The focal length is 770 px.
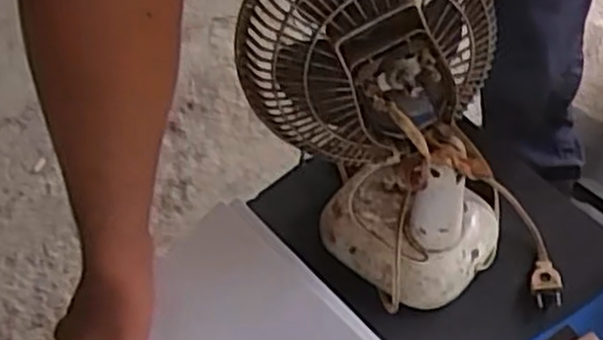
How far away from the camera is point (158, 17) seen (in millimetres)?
486

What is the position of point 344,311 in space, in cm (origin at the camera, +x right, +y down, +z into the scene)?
(3.7, 11.7, 64.2)

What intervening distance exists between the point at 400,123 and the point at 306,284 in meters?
0.163

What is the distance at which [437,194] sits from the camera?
0.667 m

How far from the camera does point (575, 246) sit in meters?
0.744

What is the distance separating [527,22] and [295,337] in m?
0.362

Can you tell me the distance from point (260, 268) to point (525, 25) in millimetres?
337

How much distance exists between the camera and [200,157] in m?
1.219

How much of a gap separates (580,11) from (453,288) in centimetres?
30.4

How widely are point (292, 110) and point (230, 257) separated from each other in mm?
150

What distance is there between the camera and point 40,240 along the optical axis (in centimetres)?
119.5

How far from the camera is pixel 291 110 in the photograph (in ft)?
2.013

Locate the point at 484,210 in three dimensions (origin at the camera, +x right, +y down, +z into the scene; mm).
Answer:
(186, 41, 768)

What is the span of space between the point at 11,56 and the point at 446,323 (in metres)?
0.969

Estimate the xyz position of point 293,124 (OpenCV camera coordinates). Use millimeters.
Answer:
(-4, -36, 622)

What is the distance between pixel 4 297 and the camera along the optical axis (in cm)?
115.1

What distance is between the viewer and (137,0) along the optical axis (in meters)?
0.476

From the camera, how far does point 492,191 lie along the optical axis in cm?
78.3
